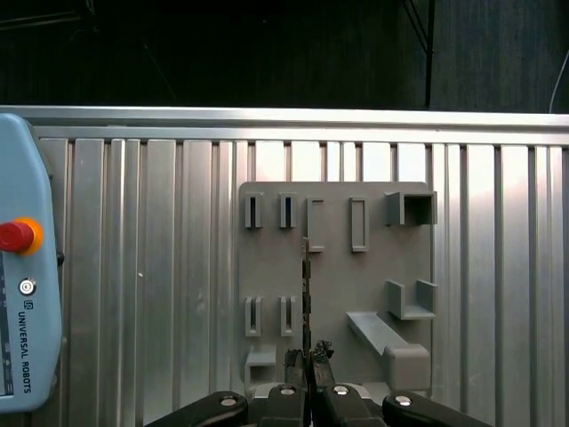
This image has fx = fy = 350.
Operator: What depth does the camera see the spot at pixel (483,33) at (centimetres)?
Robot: 127.0 centimeters.
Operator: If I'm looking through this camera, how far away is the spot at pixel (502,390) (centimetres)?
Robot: 38.4 centimeters.
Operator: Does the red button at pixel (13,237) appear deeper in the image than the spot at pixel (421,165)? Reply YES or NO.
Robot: NO.
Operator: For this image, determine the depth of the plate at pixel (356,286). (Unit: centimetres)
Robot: 37.8 centimeters.
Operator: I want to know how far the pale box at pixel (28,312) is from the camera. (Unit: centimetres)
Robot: 33.6 centimeters.
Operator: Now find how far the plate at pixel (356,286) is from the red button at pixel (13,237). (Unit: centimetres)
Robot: 33.5 centimeters.
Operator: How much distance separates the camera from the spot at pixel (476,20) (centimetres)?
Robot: 127.1 centimeters.
